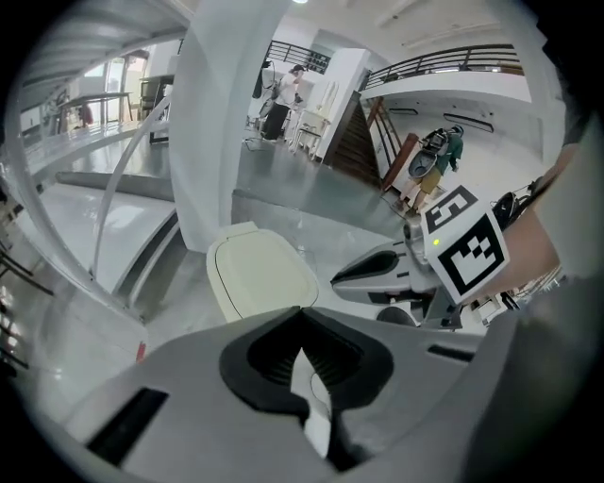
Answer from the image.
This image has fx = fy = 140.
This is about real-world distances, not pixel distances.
The estimated distance from pixel (326, 147) to pixel (344, 146) is 0.84 m.
Behind pixel (326, 147), at a greater camera distance, sits pixel (399, 183), by 1.58 m.
Comparing how far pixel (344, 146) and pixel (337, 108) are from the camera, the farther is pixel (344, 146).
Looking at pixel (341, 146) and pixel (209, 265), the one further back is pixel (341, 146).
From the lens, pixel (348, 179) is about 2.12 m away.
